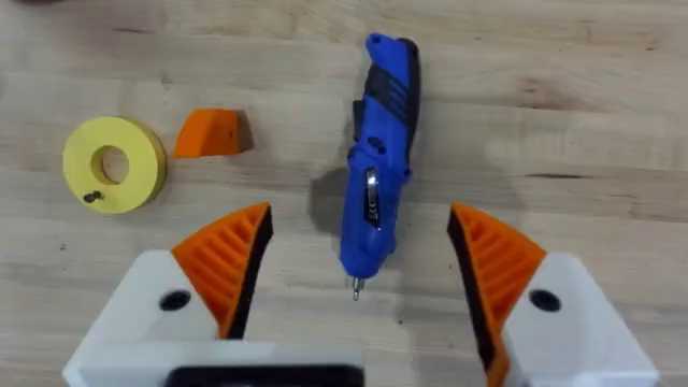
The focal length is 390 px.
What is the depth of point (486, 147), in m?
0.36
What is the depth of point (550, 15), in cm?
35.0
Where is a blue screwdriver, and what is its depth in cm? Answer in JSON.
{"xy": [378, 161], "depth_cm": 32.1}
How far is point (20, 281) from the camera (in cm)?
39.3
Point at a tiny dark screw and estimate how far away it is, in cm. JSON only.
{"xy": [92, 198], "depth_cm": 35.8}
